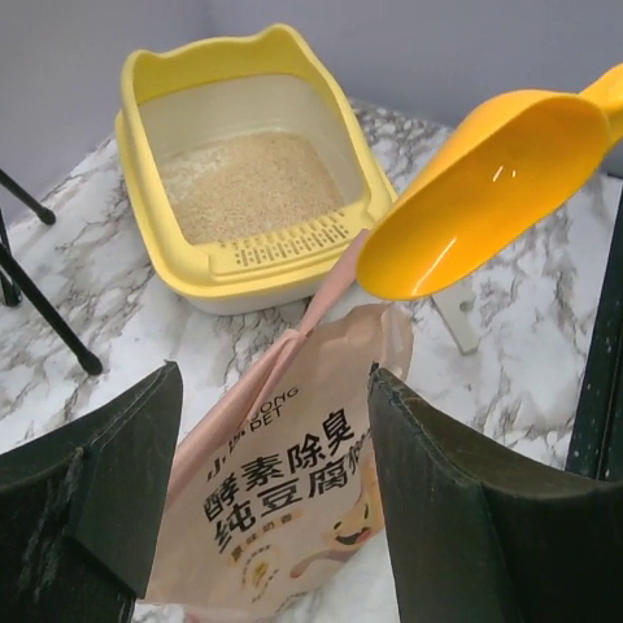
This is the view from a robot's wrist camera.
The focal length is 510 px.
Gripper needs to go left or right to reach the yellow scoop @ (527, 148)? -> Going by the photo, right.
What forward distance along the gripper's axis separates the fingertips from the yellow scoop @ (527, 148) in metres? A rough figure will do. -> Close to 0.11 m.
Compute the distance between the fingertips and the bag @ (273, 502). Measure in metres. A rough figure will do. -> The gap is 0.18 m.
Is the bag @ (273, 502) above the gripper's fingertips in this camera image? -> No.
